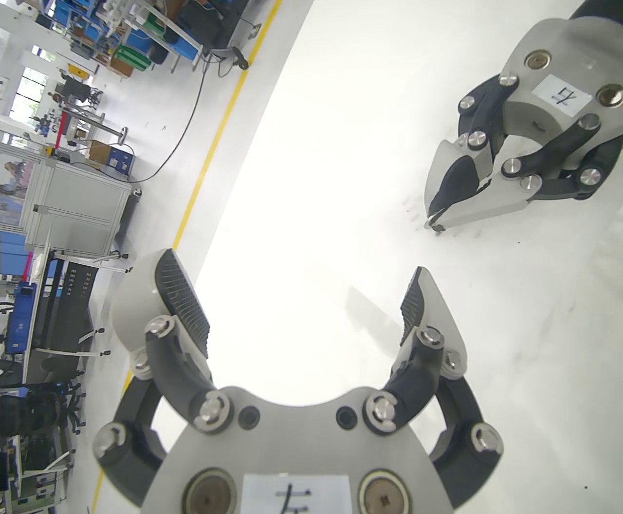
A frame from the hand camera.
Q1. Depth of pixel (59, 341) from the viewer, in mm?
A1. Around 2328 millimeters

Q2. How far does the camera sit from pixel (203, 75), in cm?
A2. Around 220.8 centimeters

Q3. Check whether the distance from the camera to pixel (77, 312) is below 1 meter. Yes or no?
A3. No

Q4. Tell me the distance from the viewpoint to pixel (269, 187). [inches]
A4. Around 13.9 inches

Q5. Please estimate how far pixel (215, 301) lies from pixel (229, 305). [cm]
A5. Around 3.6 centimeters

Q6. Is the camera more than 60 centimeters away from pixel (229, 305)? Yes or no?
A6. No

